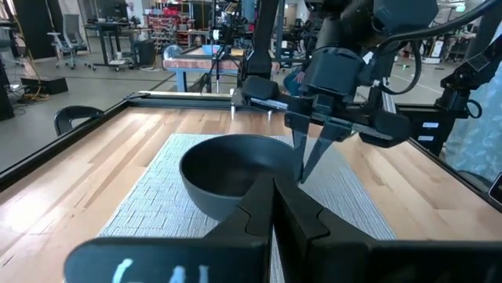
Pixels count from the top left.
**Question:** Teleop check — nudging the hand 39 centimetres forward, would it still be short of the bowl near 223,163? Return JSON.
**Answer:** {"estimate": false}

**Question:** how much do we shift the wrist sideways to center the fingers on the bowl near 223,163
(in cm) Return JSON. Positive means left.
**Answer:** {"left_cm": 5.4}

